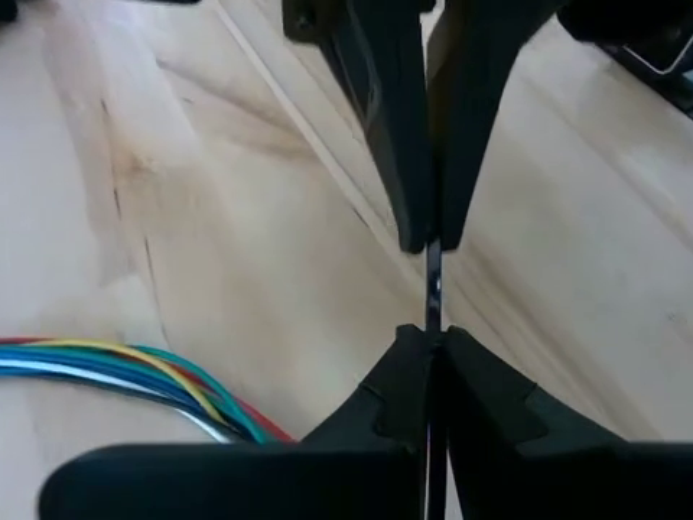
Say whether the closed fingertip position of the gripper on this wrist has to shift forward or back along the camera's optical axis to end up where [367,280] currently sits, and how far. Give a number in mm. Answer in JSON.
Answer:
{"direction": "forward", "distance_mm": 105}

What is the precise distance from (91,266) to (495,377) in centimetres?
19.2

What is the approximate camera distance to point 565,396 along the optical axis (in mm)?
186

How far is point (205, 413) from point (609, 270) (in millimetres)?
192

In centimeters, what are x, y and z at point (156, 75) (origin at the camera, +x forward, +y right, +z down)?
(26.5, -10.3, -10.0)

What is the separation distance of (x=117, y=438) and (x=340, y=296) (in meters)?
0.10

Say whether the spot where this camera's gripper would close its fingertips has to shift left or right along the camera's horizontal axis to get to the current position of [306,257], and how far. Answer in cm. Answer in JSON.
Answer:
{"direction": "left", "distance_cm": 3.8}

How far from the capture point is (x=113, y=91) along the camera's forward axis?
10.17 inches

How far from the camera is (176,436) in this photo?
0.18 m

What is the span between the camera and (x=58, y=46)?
277mm

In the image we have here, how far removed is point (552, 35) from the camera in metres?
0.30

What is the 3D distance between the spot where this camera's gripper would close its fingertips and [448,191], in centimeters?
4.0

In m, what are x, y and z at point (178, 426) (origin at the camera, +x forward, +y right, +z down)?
(0.180, -0.062, 0.062)

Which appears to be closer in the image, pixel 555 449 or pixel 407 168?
pixel 555 449

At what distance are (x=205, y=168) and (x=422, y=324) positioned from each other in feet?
0.42

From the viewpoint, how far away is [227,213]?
0.23 meters

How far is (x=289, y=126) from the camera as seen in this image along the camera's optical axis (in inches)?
9.93

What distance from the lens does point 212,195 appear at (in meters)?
0.23

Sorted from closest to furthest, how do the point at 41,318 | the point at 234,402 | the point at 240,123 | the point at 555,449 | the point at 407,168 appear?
the point at 555,449, the point at 407,168, the point at 234,402, the point at 41,318, the point at 240,123

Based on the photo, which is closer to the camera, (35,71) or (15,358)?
(15,358)

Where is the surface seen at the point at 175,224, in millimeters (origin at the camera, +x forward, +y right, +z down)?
(223, -78, -16)

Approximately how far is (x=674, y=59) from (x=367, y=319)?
23.1 cm

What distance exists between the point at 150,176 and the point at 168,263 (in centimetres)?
4.8

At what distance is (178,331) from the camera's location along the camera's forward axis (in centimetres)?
19.9

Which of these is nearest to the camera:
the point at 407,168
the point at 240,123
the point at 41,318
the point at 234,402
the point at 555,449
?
the point at 555,449

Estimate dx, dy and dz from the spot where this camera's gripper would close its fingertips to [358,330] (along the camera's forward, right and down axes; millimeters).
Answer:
(93, -15, 10)

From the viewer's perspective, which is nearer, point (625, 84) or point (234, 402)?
point (234, 402)
